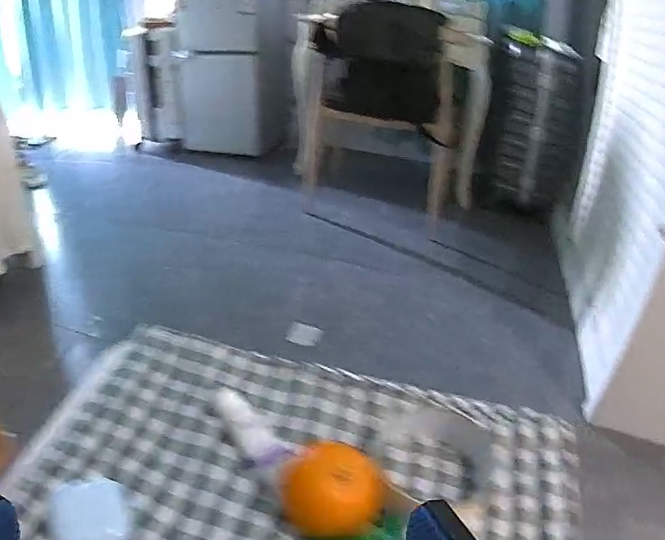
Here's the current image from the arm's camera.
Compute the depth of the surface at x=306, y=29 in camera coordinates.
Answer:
187.5 centimeters
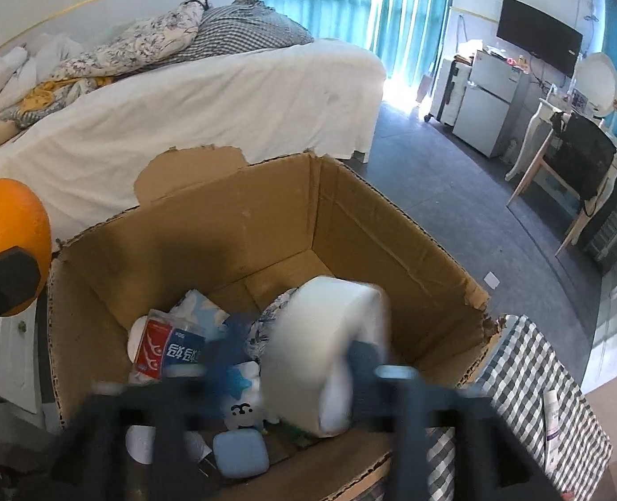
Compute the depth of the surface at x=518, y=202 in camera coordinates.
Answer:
140.9 centimeters
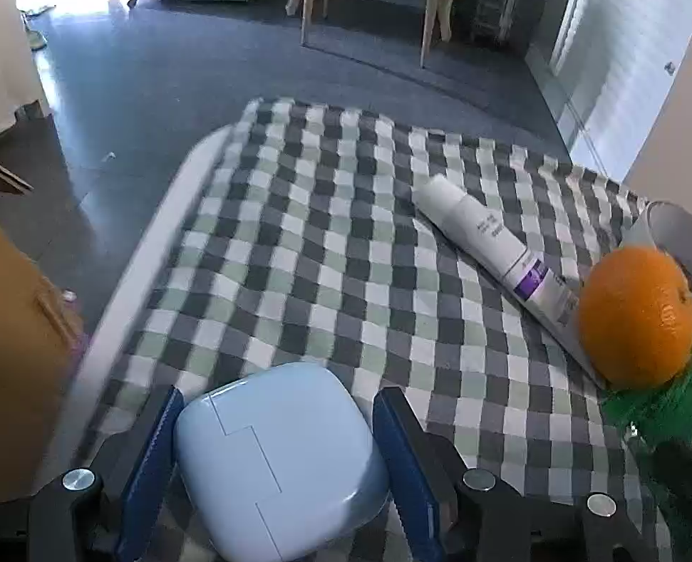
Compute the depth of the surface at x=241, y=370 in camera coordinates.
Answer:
13.8 centimeters
